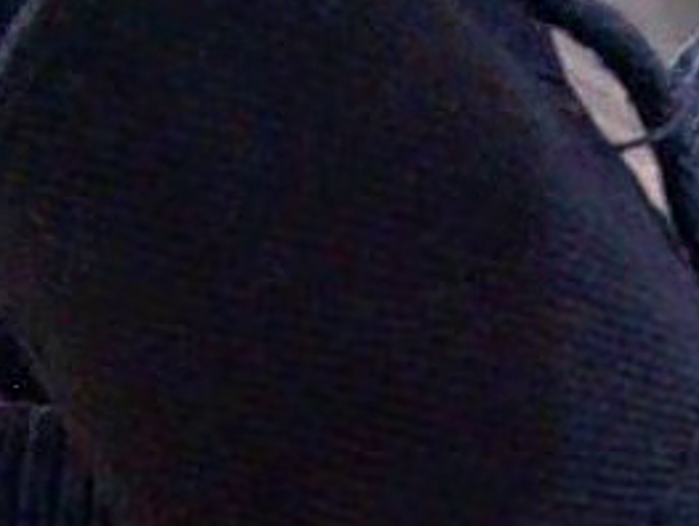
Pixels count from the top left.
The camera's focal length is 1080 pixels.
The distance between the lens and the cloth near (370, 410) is 5cm.
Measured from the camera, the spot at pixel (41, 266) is 6cm away.
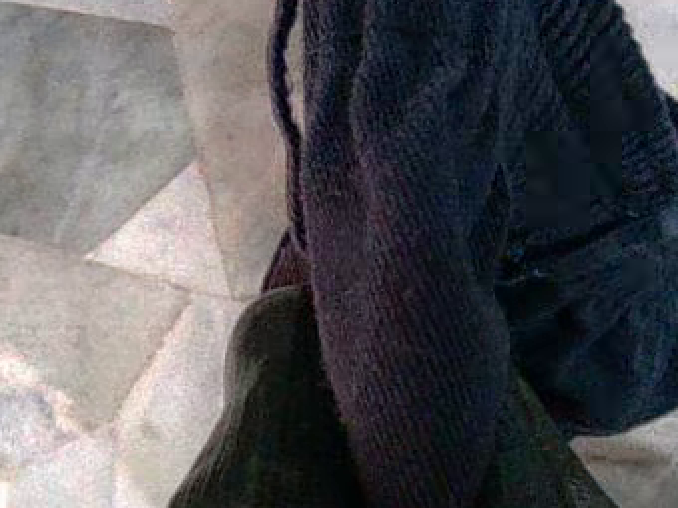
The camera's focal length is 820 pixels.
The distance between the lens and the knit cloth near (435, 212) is 6cm.
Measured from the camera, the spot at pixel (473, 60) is 7cm away.
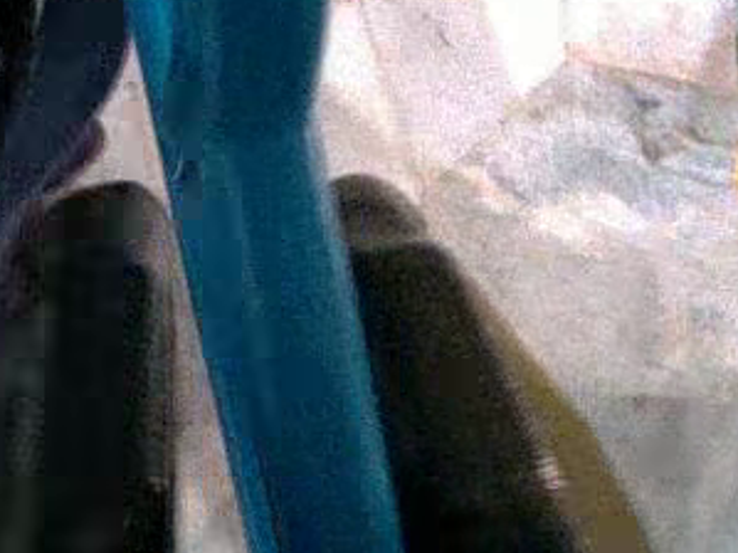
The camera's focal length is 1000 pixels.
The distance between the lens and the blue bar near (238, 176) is 6cm.
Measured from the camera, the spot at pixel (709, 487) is 92cm away.
